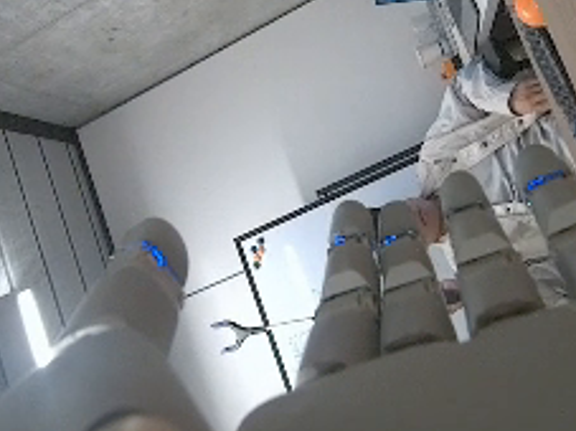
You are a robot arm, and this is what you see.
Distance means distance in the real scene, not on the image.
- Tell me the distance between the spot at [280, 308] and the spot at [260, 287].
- Best guess: 0.10 meters.
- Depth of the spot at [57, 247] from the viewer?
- Roughly 2.22 meters from the viewpoint.
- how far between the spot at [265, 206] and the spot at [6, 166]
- The distance is about 1.05 meters.
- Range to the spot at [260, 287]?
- 2.11 meters or so.
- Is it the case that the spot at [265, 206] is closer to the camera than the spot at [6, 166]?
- No.
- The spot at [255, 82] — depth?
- The camera is 2.53 meters from the spot at [255, 82].
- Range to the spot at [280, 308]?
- 2.08 meters from the camera.
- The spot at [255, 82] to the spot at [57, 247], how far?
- I get 1.07 meters.
